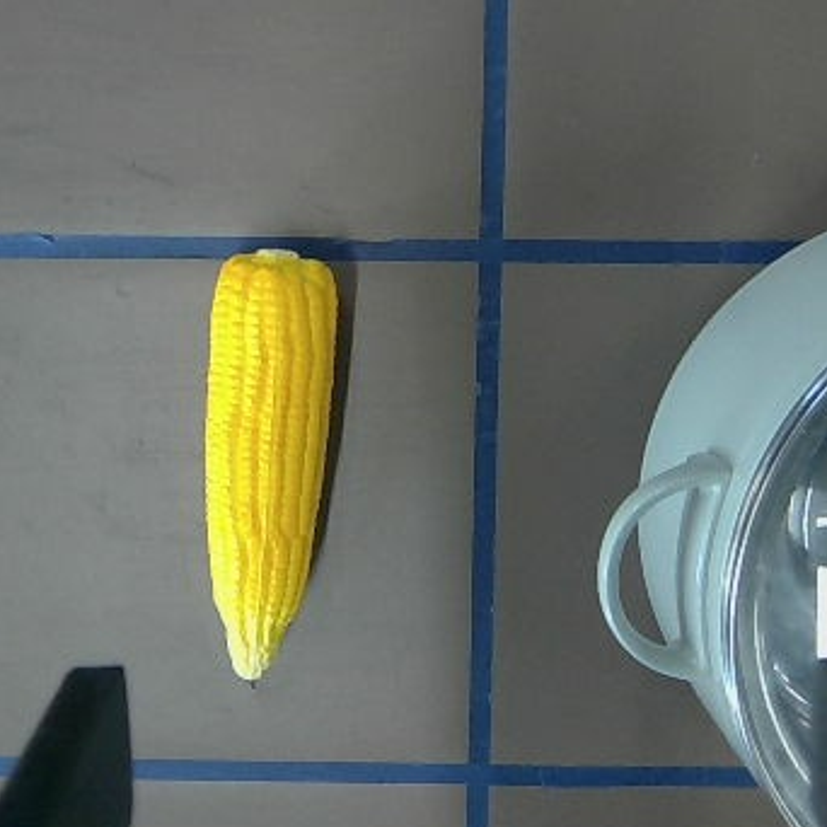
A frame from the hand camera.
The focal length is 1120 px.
Q: How far off is the pot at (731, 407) from the hand's fingertips?
A: My estimate: 25.6 centimetres.
Q: State the lateral offset of the corn with respect to the gripper tips.
A: 5.3 centimetres to the left to line up with the corn.
Q: Give me the depth of the corn.
A: Roughly 44.2 centimetres.
